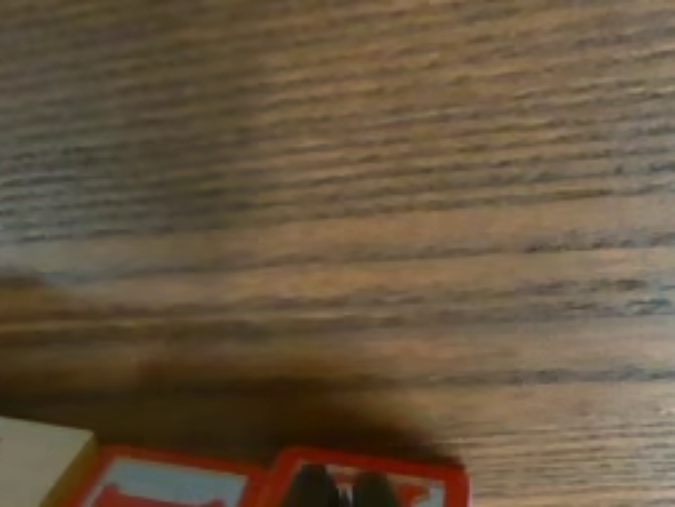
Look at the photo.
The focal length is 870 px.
Query: Which object lies further away from the lens, point (353, 217) or point (46, 420)?
Result: point (46, 420)
Query: Depth to point (457, 244), please. Give it in centimeters. Say it as you would aloud.
Result: twelve centimetres
Query: Find the distance between point (310, 289) and the camera. Give it in centimeters. Say it as you would aloud.
Result: thirteen centimetres
Query: So how far away from us is point (641, 393) in this picture, in centimeters? Say it as you would aloud.
Result: thirteen centimetres
Query: depth from camera for point (548, 60)
Give it in centimeters. Say it as you would aloud.
Result: eleven centimetres
Query: Depth to point (393, 353), please. Give it in centimeters. Say it as you would aloud.
Result: thirteen centimetres
